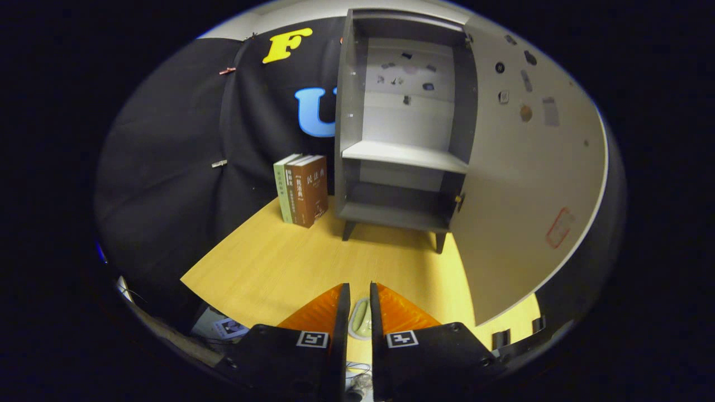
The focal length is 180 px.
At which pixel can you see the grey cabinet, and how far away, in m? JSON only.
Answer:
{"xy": [403, 129], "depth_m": 0.634}

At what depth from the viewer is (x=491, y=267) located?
0.770 feet

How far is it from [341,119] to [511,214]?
430 millimetres

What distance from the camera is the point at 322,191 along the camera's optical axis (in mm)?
704

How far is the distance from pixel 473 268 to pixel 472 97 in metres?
0.511

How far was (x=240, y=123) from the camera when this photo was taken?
75.3 cm

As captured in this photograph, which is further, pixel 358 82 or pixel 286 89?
pixel 286 89

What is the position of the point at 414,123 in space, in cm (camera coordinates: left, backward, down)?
(-19.8, -61.2, -37.1)

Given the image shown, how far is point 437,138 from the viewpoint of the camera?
62.0cm

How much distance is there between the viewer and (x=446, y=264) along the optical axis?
499 millimetres

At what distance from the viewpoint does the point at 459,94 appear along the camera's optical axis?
0.457 metres

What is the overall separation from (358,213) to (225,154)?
0.924 m

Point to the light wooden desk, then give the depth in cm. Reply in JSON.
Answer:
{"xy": [279, 262], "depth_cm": 49.4}

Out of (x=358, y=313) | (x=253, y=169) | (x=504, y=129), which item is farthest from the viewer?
(x=253, y=169)

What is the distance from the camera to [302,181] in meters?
0.568

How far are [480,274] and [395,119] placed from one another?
64.4 cm

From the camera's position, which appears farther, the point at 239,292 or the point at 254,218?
the point at 254,218

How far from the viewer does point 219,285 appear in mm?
376

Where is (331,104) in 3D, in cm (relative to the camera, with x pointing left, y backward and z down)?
(14.3, -71.6, -55.3)
